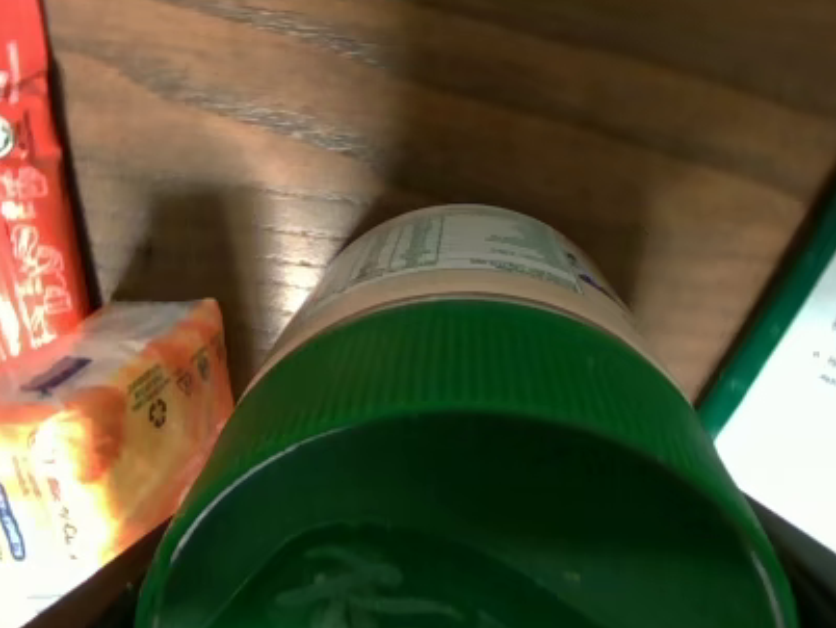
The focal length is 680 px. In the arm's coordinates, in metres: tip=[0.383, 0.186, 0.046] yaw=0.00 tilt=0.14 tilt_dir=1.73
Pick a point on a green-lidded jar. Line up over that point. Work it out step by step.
Green-lidded jar: at (462, 487)
Going straight down, the gripper lands at: (451, 394)
Gap right in the picture ≈ 0.002 m
Gap up in the picture ≈ 0.028 m, ignoring height (the point only appears below the landing spot because of the viewpoint)
Picture right, in the arm's axes = (cos(yaw), sin(yaw)) = (cos(0.00), sin(0.00)) = (1.000, 0.000)
Picture up, in the arm's axes = (-sin(yaw), cos(yaw)) = (0.000, 1.000)
Move = gap right × picture right + gap up × picture up = 0.002 × (1.000, 0.000) + 0.028 × (0.000, 1.000) = (0.002, 0.028) m
New position = tip + move = (0.383, 0.186) + (0.002, 0.028) = (0.385, 0.214) m
Length of the move = √(0.002² + 0.028²) = 0.028 m
Already lined up (within 0.02 m)? 0.028 ≥ 0.02, so no
